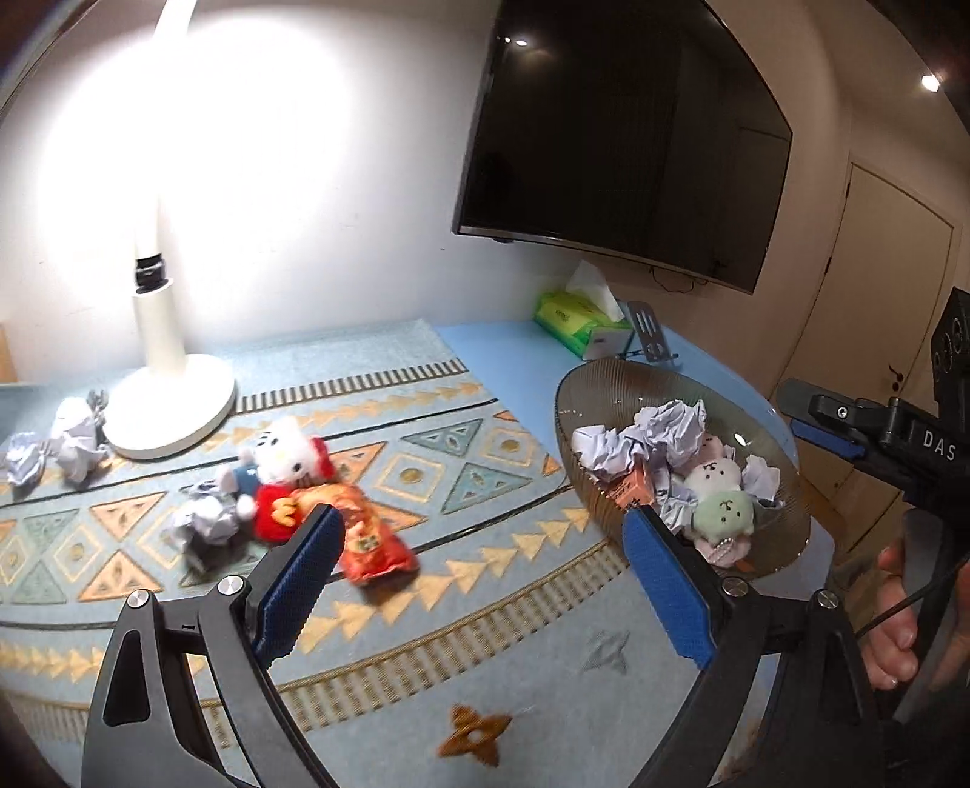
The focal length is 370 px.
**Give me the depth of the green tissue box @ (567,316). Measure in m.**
0.539 m

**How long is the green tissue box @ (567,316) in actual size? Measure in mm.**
157 mm

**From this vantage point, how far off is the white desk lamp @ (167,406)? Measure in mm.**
255 mm

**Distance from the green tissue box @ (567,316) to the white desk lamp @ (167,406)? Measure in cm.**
52.6 cm

